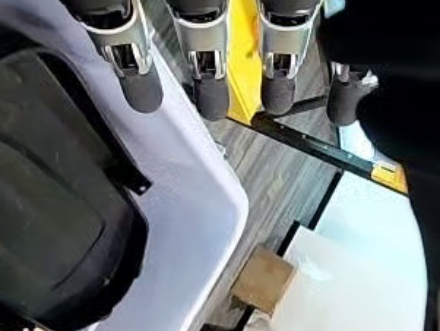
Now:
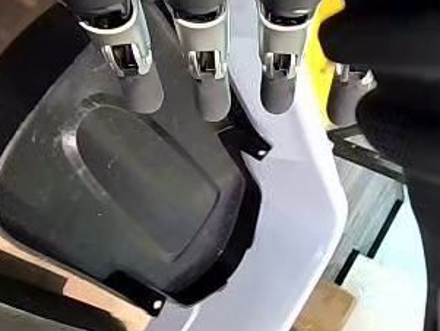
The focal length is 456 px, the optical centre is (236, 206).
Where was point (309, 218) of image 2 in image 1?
[203, 219]
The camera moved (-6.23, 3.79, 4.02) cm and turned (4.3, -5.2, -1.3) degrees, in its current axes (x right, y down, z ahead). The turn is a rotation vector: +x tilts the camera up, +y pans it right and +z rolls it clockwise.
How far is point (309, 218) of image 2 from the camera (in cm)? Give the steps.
In image 1: (203, 219)
Lens distortion: small
Without the rotation = (203, 219) rotated by (-4.3, 5.2, 1.3) degrees = (244, 253)
Parallax in x = 244 - 309 = -65 px
Pixels from centre = 244 - 236 = 8 px
Depth = (focal length × move right - pixels from centre × move ahead) / parallax = (456 × (-6.23) - 8 × 4.02) / (-65) = (-2840.88 - 32.16) / (-65) = -2873.04 / (-65) = 44.2 cm
